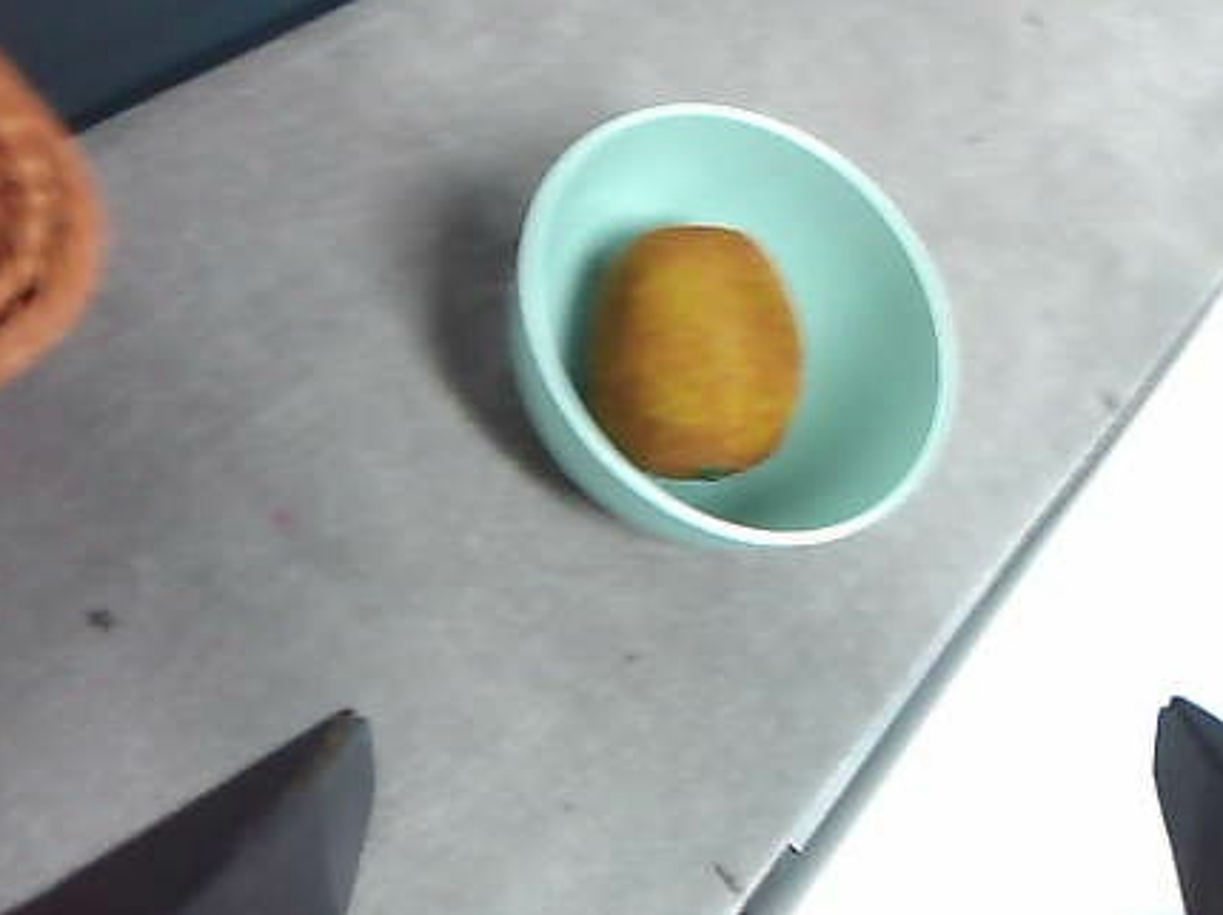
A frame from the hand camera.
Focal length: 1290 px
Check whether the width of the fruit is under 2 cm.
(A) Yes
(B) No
(B) No
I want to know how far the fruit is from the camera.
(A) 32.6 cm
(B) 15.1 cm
(A) 32.6 cm
